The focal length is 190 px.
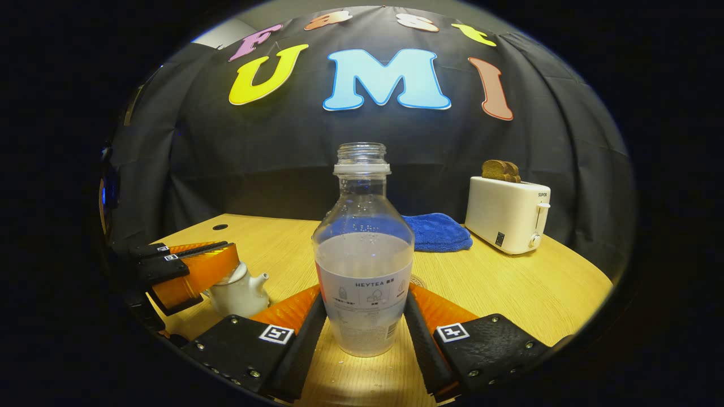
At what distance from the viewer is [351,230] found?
0.088 metres

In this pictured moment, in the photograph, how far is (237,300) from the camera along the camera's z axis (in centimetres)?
12.3

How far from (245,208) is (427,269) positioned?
604mm

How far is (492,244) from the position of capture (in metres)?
0.321

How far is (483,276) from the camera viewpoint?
0.230 meters

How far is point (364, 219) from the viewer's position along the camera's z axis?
0.299 feet

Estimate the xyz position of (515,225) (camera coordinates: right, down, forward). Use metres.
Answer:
(0.294, 0.039, 0.256)

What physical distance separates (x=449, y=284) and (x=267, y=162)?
574 mm

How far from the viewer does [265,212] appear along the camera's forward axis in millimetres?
544

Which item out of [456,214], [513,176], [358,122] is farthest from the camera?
[456,214]

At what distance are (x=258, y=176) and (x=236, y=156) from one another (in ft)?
0.448

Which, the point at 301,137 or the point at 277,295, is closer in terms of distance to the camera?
the point at 277,295

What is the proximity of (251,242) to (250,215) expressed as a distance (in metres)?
0.239

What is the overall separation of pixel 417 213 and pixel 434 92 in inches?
16.04

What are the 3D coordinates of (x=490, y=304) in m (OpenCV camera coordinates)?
(0.171, 0.148, 0.164)

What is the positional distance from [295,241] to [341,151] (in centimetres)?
35.0

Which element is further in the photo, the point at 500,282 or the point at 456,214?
the point at 456,214

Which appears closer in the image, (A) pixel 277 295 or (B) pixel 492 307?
(B) pixel 492 307

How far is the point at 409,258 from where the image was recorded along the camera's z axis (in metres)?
0.096

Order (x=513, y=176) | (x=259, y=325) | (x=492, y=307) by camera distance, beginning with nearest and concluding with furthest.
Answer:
(x=259, y=325) → (x=492, y=307) → (x=513, y=176)

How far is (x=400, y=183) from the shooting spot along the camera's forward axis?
0.468 metres

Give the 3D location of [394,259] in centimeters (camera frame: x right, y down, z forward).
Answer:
(1.6, 3.0, 8.8)

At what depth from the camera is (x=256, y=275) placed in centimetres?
24.3
